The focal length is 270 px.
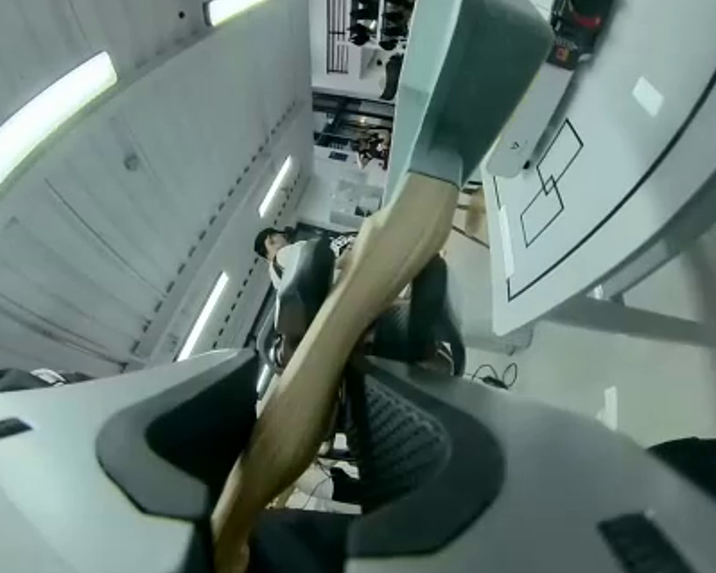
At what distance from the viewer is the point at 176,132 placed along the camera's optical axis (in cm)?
183.1

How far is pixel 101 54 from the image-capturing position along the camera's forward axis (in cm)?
64.3

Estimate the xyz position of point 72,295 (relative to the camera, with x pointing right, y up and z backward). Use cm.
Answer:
(-204.8, -20.1, -134.7)

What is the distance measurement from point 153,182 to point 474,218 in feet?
8.816

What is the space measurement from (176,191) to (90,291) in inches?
49.51

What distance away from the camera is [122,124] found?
1258 millimetres

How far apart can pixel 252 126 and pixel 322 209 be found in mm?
2149

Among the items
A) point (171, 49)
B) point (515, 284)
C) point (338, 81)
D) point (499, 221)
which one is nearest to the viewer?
point (515, 284)

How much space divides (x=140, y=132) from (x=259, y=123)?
2132 mm

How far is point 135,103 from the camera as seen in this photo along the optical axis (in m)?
1.268

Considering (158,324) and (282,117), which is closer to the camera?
(158,324)

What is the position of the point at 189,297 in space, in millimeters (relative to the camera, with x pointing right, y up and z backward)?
(-1975, -205, -2849)

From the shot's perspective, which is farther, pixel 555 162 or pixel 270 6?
pixel 270 6

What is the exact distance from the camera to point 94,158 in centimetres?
115.3

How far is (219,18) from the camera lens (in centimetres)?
128.5

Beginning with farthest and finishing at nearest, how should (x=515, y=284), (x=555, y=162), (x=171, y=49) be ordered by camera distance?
(x=171, y=49) → (x=515, y=284) → (x=555, y=162)

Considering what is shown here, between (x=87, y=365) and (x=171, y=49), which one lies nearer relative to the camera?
(x=171, y=49)

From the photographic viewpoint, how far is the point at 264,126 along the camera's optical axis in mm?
3381

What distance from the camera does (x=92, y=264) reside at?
4.767 ft

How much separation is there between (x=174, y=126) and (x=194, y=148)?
38.5 centimetres

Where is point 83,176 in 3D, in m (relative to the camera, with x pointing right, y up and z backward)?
(-1.826, 0.638, -1.127)

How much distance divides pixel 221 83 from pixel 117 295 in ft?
8.023

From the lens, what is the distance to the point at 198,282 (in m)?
2.863
